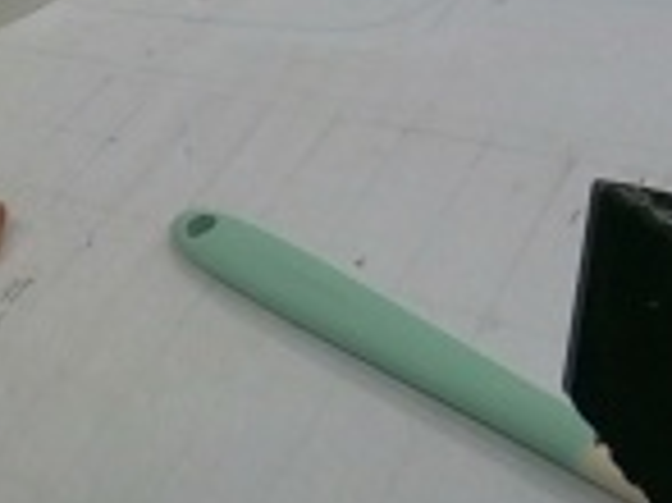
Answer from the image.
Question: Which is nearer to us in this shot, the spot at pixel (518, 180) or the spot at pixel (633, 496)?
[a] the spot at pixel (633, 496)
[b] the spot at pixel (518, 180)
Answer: a

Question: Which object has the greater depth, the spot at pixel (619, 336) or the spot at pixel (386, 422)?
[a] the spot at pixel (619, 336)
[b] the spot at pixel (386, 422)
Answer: b

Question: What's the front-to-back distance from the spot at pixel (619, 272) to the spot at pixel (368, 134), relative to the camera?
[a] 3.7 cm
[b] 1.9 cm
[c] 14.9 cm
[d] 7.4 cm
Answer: c

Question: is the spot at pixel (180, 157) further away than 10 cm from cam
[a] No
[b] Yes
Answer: b

